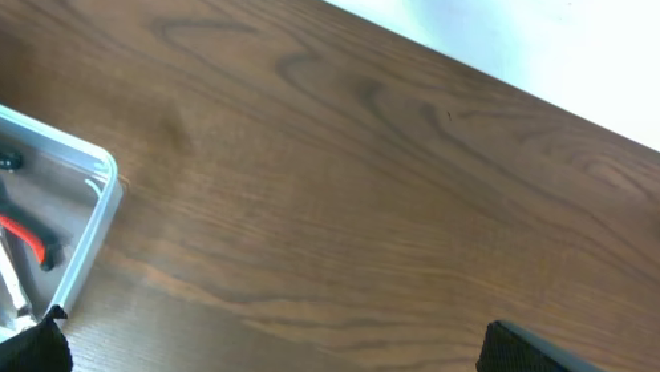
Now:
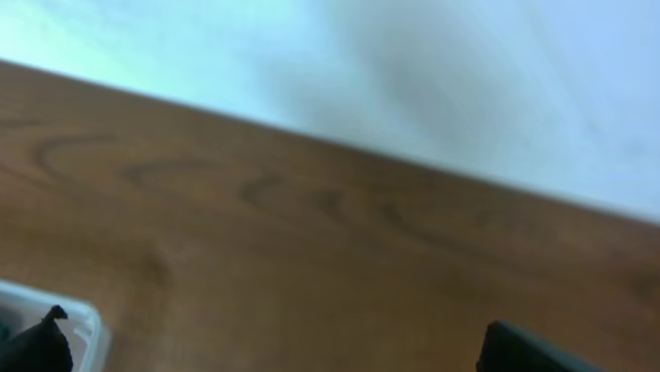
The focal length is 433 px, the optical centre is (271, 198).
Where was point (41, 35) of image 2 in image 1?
out of view
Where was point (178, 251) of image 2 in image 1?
[200, 118]
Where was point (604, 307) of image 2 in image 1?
[622, 246]
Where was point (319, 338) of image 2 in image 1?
[332, 228]
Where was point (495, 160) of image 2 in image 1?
[556, 74]
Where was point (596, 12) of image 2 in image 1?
out of view
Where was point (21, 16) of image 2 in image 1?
out of view
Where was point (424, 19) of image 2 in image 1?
out of view
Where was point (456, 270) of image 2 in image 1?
[483, 185]
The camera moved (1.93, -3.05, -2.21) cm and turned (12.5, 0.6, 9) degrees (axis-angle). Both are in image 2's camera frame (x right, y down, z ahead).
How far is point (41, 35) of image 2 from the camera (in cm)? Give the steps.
Same point in image 1: out of view, so can't triangulate
Estimated depth ≈ 47.3 cm
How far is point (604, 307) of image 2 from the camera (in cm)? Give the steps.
Same point in image 1: (622, 246)
Lens distortion: small
Without the rotation = (622, 246) rotated by (-12.5, -0.6, -9) degrees = (637, 286)
Shift in x = 637 - 604 = 33 px
Pixels from centre = 637 - 271 = 366 px
Depth = (focal length · move right - pixels from centre · move ahead) / shift = (433 · 1.93 - 366 · (-2.21)) / 33 = (835.69 - (-808.86)) / 33 = 1644.55 / 33 = 49.8 cm
